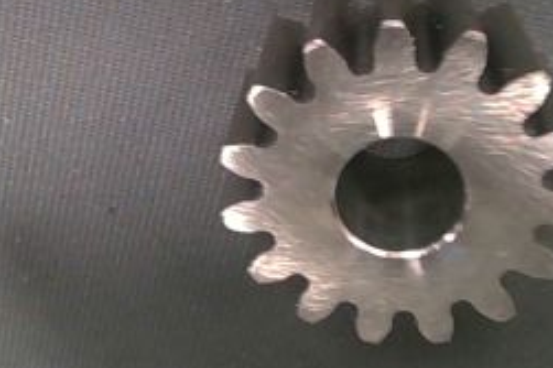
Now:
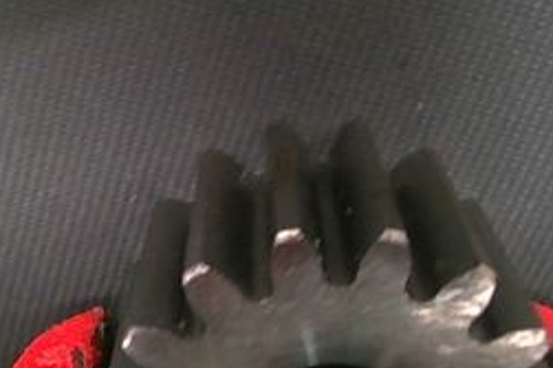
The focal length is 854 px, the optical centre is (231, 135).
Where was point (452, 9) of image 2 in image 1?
out of view
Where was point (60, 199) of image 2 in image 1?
[171, 20]
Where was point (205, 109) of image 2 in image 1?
out of view
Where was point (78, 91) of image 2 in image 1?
out of view
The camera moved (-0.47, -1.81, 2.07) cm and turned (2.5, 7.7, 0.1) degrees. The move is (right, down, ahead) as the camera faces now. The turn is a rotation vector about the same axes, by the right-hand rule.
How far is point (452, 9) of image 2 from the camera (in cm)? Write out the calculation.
In image 1: out of view, so can't triangulate
Depth by eye ~ 8.9 cm
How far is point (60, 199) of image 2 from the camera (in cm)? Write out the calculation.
In image 1: (171, 20)
Lens distortion: small
Without the rotation = (171, 20) rotated by (-2.5, -7.7, -0.1) degrees = (54, 56)
Disparity in y = 56 - 199 = -143 px
Pixels from centre = 56 - 135 = -79 px
Depth = (focal length * move down - pixels from centre * move ahead) / disparity = (854 * (-1.81) - (-79) * 2.07) / (-143) = (-1545.74 - (-163.53)) / (-143) = -1382.21 / (-143) = 9.7 cm
